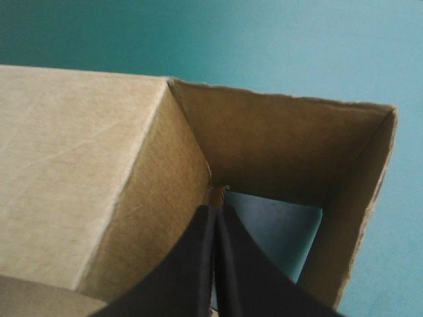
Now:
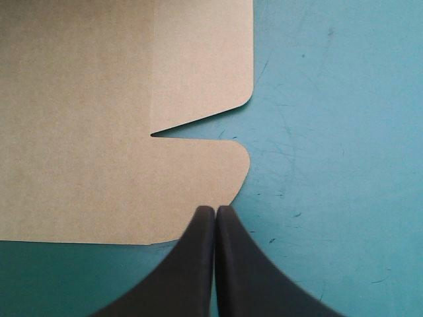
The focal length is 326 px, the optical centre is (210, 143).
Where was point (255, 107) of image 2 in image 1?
out of view
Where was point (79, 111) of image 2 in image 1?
out of view
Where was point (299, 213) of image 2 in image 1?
out of view
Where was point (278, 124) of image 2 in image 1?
out of view
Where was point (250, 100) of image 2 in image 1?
out of view
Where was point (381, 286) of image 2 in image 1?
out of view
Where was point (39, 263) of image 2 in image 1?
out of view
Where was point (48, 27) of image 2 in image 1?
out of view
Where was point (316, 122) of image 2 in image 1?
out of view
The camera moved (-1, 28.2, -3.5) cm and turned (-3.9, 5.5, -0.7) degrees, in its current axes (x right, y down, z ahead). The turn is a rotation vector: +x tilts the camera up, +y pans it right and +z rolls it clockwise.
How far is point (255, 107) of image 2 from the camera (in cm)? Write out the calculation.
Same point in image 1: out of view, so can't triangulate
Estimated depth ≈ 32.0 cm
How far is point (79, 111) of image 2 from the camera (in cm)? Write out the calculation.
Same point in image 1: out of view, so can't triangulate
Estimated depth ≈ 33.0 cm
